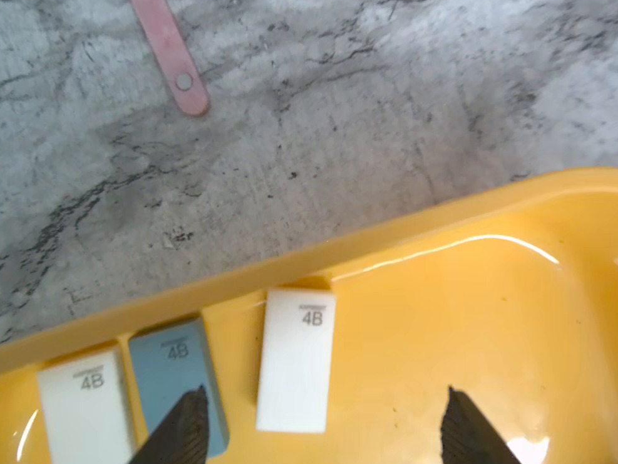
**Question:** Scanning the image from left to right, is the blue-grey eraser at column 174, row 369 passed before the white eraser at column 296, row 360?
**Answer:** yes

**Question:** If something struck the blue-grey eraser at column 174, row 369 on its right as seen in the photo, would the blue-grey eraser at column 174, row 369 move toward the edge or the middle of the frame?
**Answer:** the edge

